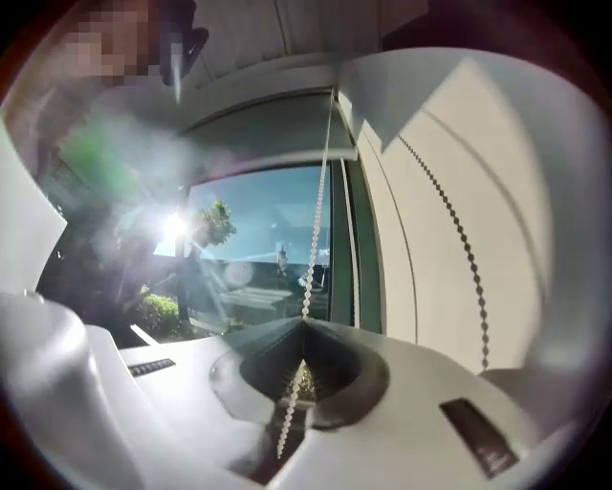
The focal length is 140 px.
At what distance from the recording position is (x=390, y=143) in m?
0.15

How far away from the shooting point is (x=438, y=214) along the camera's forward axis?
8.6cm

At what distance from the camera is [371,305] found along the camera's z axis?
190 millimetres

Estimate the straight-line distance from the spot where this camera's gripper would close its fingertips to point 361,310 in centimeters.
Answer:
12.9

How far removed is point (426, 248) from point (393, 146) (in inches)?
5.48

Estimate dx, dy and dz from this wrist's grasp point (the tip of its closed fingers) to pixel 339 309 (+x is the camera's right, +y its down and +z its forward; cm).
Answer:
(6.2, 4.9, 11.0)

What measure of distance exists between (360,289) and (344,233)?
0.11m

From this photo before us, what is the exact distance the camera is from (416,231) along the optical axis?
11.7 centimetres

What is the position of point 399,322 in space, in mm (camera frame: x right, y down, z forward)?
(104, 85, 134)

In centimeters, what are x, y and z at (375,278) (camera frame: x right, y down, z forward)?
(10.6, 4.9, 20.6)

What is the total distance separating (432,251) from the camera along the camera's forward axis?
9.3 centimetres

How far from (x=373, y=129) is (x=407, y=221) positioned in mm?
205

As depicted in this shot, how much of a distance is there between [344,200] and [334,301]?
220 millimetres

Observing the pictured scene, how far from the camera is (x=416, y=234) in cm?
11.8

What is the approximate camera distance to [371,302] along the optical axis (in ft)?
0.63

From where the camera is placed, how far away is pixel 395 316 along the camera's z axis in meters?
0.14

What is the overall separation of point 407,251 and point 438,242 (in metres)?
0.05

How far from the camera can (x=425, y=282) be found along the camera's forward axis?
0.329ft

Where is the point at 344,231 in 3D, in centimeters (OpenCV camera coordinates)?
(7.7, -2.9, 28.0)

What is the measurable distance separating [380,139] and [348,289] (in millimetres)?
253
